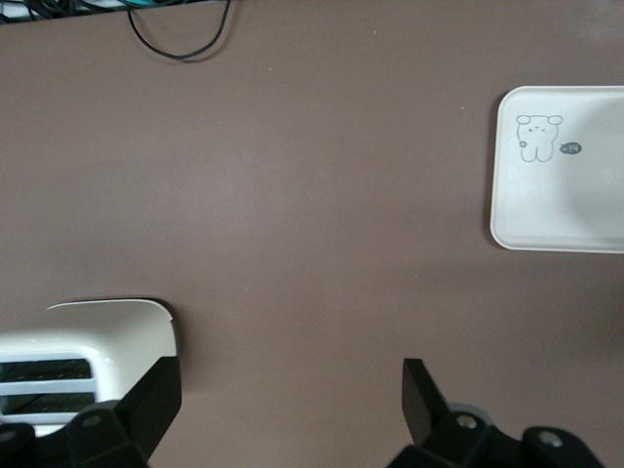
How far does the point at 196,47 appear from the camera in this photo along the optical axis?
0.545m

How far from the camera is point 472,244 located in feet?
1.766

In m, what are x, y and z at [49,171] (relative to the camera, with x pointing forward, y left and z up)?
(0.582, 0.413, 0.104)

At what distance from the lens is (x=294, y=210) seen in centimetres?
55.5

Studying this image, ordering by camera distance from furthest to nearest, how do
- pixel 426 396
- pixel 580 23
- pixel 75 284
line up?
1. pixel 75 284
2. pixel 580 23
3. pixel 426 396

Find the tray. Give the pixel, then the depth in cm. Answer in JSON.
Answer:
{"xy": [556, 195], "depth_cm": 51.9}

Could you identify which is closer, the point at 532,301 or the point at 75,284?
the point at 532,301

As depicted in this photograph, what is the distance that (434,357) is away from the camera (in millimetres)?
558

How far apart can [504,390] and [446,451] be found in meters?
0.554

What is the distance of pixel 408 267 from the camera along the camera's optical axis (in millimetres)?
549

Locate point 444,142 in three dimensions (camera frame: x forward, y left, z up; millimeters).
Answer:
(529, -181, 134)

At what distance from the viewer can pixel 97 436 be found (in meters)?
0.097

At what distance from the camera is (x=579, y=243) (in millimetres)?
522

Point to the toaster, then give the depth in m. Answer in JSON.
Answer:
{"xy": [88, 341], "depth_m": 0.433}

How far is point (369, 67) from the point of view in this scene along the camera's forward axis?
0.528m

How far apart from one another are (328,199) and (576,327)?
40.0 centimetres

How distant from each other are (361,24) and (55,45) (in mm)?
456

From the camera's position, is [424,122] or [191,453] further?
[191,453]

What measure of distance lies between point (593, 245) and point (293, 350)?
45.3 centimetres
